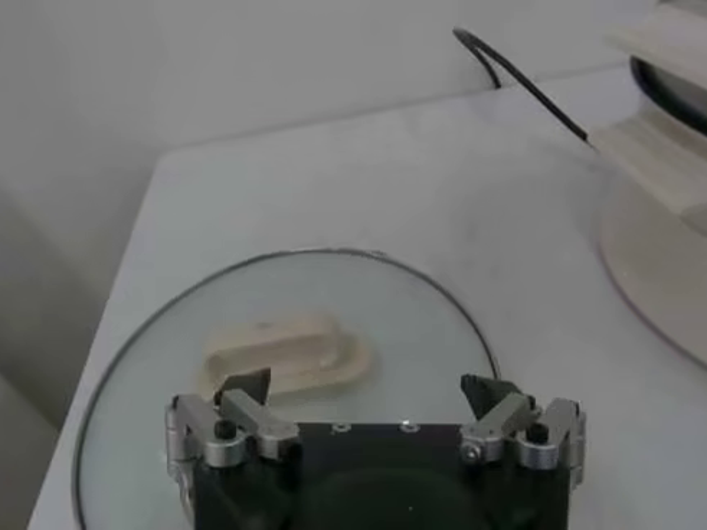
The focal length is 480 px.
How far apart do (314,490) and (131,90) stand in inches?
21.23

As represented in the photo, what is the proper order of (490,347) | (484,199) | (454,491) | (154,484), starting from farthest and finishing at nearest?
(484,199), (490,347), (154,484), (454,491)

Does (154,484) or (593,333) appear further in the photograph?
(593,333)

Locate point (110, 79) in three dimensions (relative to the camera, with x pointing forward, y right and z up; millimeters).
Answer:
(522, -272, 206)

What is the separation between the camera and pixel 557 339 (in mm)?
319

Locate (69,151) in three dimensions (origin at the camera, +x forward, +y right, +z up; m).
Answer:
(0.561, -0.342, 0.136)

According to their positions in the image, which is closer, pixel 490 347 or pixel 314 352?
pixel 314 352

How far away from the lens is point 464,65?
23.23 inches

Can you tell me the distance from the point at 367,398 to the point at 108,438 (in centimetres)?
17.0

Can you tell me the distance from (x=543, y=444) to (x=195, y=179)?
18.93 inches

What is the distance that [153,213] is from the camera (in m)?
0.496

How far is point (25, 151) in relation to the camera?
551 millimetres

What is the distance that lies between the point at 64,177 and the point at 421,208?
17.56 inches

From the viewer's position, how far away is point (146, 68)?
52.3 cm

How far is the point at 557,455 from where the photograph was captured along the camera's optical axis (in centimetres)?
14.6

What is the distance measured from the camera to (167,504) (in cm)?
26.3

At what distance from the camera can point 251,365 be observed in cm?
28.1

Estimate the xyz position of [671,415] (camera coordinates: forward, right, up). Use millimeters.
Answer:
(271, 180, -85)

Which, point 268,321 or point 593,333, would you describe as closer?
point 268,321

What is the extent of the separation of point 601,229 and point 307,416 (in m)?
0.274

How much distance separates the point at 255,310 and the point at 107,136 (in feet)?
1.136

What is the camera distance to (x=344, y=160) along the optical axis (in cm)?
52.7

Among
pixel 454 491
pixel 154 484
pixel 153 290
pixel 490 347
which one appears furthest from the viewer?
pixel 153 290
